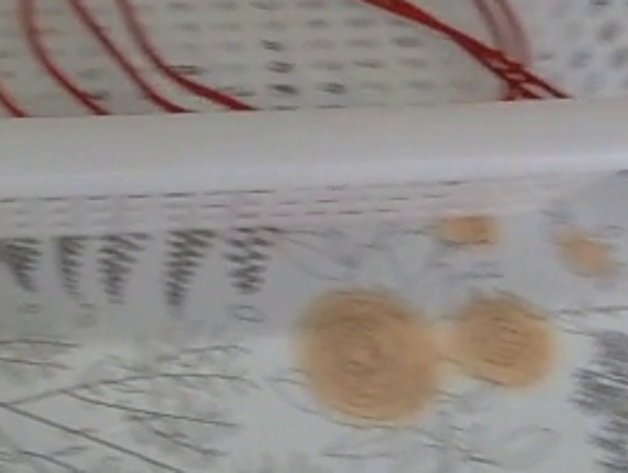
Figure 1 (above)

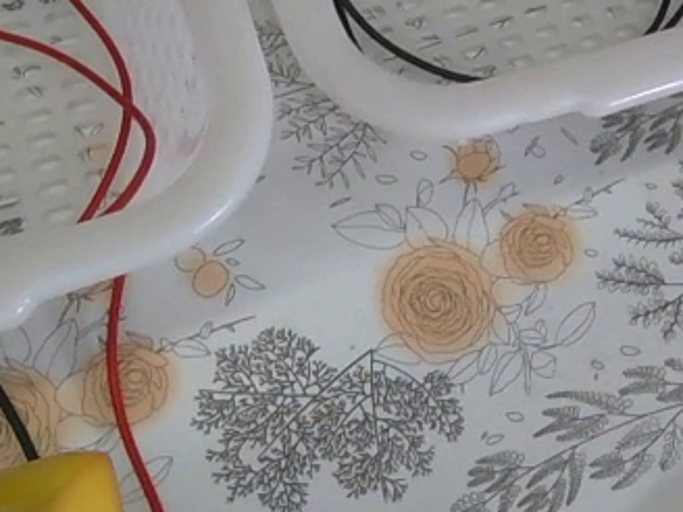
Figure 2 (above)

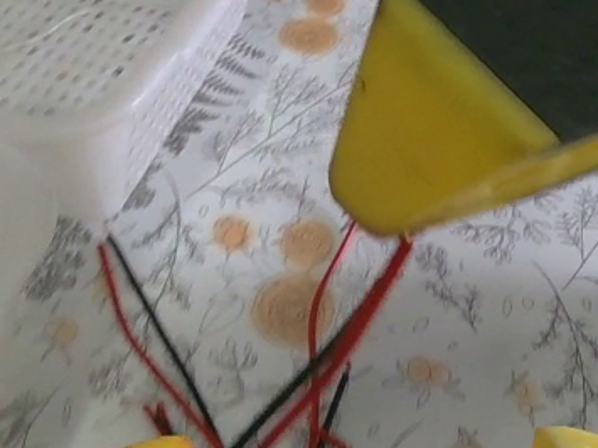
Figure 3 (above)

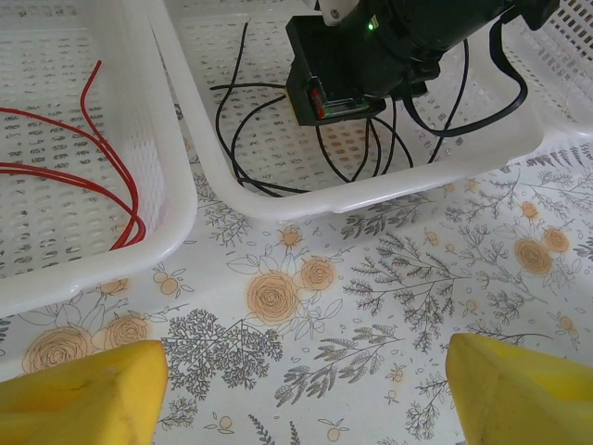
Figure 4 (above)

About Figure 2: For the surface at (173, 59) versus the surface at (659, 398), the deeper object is the surface at (659, 398).
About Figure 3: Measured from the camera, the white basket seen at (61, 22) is 44 centimetres away.
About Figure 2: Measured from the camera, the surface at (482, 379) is 27 centimetres away.
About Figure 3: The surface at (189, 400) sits 28 centimetres from the camera.
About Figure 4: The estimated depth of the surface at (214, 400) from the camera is 24 centimetres.
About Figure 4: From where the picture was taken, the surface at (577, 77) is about 46 centimetres away.
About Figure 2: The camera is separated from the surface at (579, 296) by 28 centimetres.
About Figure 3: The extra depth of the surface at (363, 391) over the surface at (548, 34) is 20 centimetres.
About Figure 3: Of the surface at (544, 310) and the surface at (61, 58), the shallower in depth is the surface at (544, 310).
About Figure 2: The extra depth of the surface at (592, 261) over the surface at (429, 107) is 10 centimetres.
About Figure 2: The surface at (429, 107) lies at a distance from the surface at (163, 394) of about 14 centimetres.
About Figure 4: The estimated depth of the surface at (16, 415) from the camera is 6 centimetres.
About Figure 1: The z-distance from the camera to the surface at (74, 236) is 27 centimetres.
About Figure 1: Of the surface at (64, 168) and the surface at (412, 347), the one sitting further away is the surface at (412, 347).
